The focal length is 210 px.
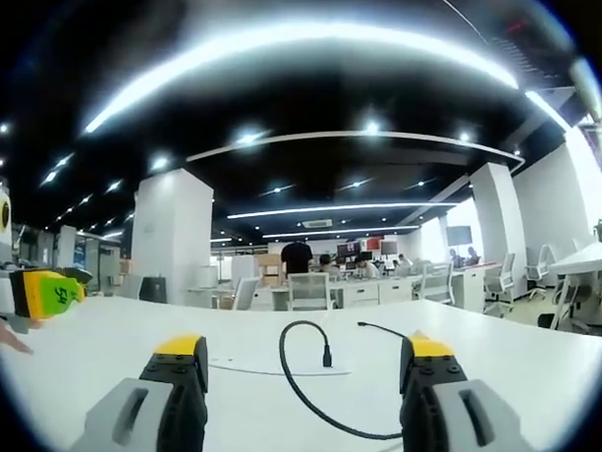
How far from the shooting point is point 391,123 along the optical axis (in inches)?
103.26

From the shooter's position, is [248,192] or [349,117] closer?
[349,117]

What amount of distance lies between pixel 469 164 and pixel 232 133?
4.676 m

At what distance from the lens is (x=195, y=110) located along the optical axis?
2222 millimetres

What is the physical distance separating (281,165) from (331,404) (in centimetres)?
387.0

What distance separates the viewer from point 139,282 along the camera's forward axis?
1.138 metres

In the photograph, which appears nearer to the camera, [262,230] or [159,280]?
[159,280]

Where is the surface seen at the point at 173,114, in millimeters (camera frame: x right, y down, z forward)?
(-1758, -1572, 2168)

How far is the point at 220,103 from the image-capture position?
2.203m

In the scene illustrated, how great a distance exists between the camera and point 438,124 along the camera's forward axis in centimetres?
243.8

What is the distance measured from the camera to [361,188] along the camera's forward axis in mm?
4780

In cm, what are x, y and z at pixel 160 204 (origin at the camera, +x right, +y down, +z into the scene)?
(-207.4, -34.1, 255.6)

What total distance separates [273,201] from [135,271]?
375.6cm

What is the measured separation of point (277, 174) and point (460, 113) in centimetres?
354.8

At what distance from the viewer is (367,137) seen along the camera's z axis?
3021 mm

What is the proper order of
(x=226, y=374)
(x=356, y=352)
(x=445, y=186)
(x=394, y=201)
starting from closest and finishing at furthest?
(x=226, y=374) < (x=356, y=352) < (x=445, y=186) < (x=394, y=201)

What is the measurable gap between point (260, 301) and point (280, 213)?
10.900 ft

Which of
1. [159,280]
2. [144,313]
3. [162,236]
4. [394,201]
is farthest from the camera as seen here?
[394,201]

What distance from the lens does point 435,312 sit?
1.887 ft

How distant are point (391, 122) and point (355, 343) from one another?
308.0 centimetres

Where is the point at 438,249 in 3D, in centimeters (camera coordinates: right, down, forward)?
(405.8, 63.0, 513.8)

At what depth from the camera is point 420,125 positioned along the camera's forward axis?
2559mm

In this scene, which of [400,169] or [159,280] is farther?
[400,169]
